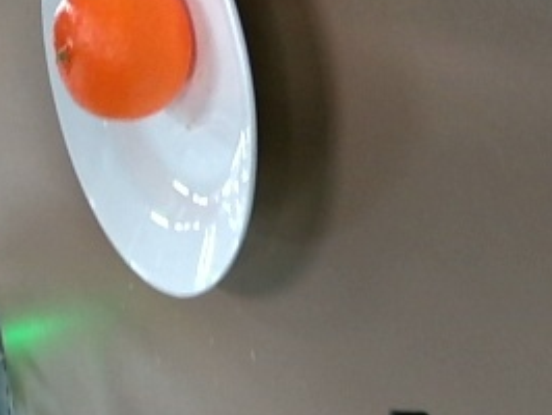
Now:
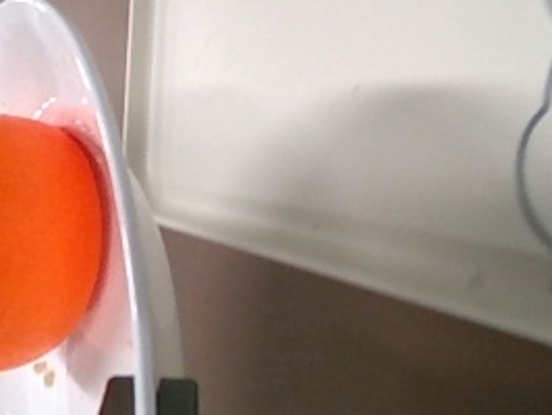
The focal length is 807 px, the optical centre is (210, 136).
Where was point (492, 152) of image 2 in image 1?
out of view
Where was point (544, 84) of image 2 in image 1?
out of view
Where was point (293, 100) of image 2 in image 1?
out of view
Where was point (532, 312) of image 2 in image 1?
out of view
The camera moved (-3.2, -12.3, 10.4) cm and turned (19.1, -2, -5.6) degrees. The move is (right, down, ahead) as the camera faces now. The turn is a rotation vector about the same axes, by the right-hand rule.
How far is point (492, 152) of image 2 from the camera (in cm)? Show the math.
In image 1: out of view, so can't triangulate
Depth by eye ≈ 22.4 cm
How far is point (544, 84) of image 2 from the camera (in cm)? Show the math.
In image 1: out of view, so can't triangulate
Depth by eye ≈ 21.0 cm
